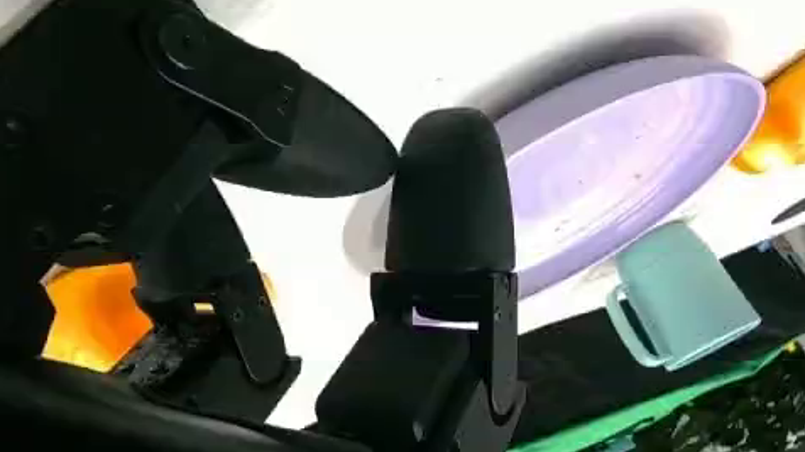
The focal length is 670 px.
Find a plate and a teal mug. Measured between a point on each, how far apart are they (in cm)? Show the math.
Plate: at (629, 156), depth ≈ 33.9 cm
Teal mug: at (680, 297), depth ≈ 48.1 cm
Offset across the image ≈ 10.6 cm
Depth offset = 48.1 - 33.9 = 14.2 cm
Distance = sqrt(offset across the image^2 + depth offset^2) = sqrt(10.6^2 + 14.2^2) = 17.7 cm
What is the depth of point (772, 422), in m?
3.609
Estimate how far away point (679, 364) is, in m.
0.491
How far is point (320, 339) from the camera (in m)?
0.387
